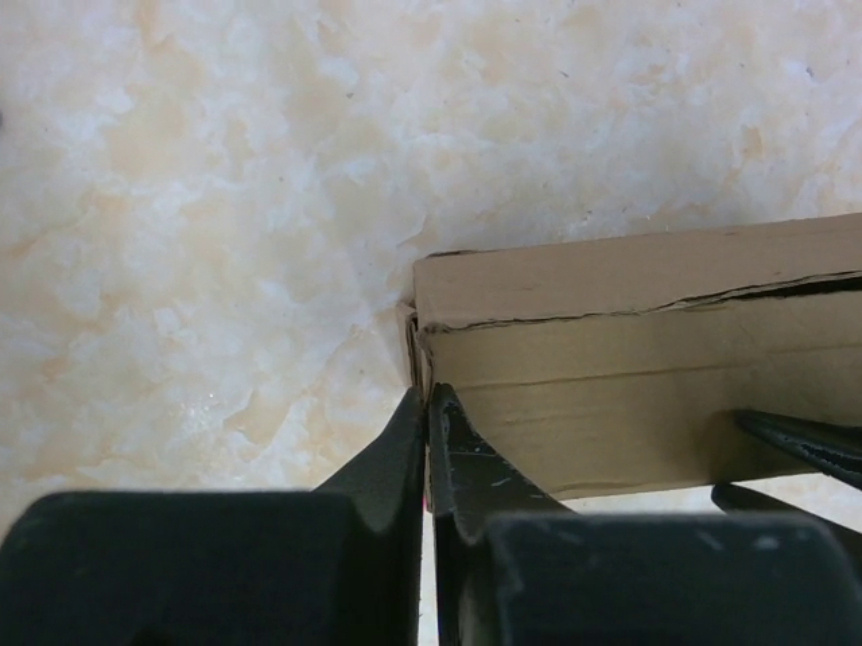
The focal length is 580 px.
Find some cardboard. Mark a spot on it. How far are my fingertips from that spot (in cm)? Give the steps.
Where the fingertips would meet: pixel (431, 399), depth: about 14.9 cm
Cardboard: pixel (601, 342), depth: about 17.5 cm
Ahead = object depth - fingertip depth = 17.5 - 14.9 = 2.6 cm
Right of the fingertips: about 5.1 cm
Down from the fingertips: about -1.3 cm
Straight-line distance = sqrt(ahead^2 + right^2 + down^2) = sqrt(2.6^2 + 5.1^2 + (-1.3)^2) = 5.9 cm
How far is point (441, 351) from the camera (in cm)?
17.1
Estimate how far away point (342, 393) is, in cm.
35.5
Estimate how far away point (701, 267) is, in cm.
18.5
